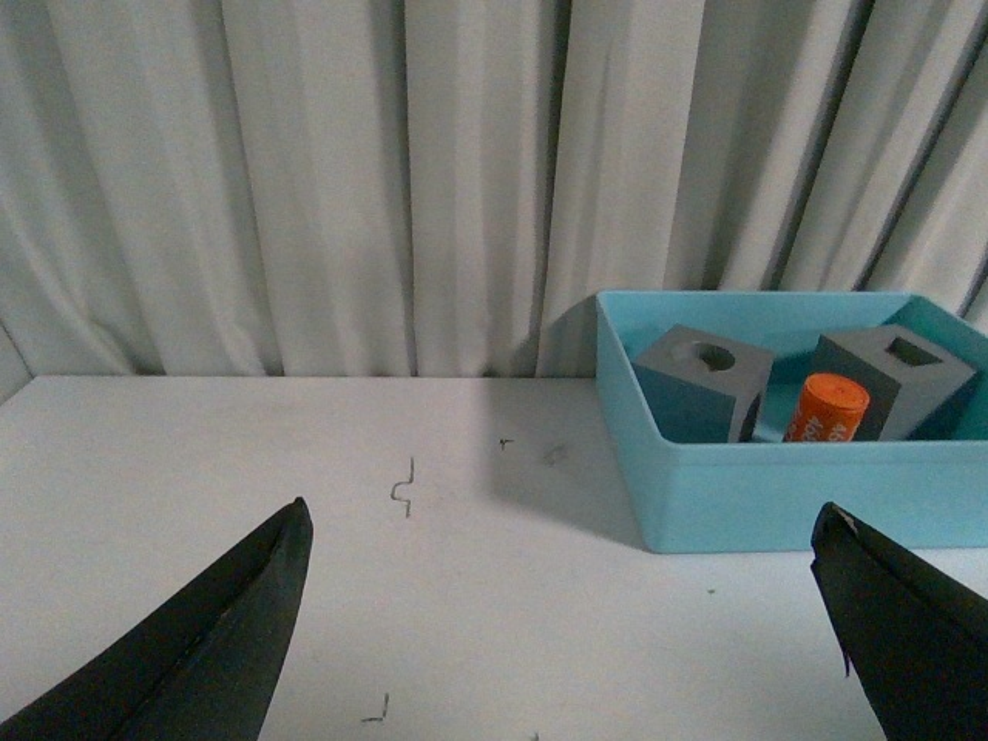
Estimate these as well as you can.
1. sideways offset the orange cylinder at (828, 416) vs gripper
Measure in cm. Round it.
right 23 centimeters
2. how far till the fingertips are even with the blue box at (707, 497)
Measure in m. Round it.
roughly 0.23 meters
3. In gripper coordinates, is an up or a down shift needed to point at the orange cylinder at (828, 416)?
down
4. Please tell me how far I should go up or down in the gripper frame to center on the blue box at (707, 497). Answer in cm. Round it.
down 20 centimeters
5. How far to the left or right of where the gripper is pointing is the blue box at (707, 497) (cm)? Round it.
right 13 centimeters
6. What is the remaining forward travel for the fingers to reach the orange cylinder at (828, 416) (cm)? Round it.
roughly 29 centimeters
